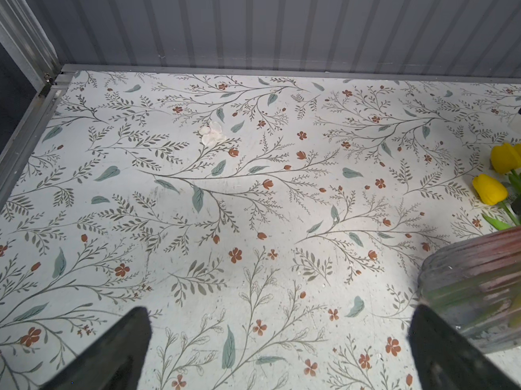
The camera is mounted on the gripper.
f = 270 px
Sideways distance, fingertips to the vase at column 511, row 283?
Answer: Right: 7.4in.
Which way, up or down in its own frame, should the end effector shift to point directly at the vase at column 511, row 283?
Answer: Down.
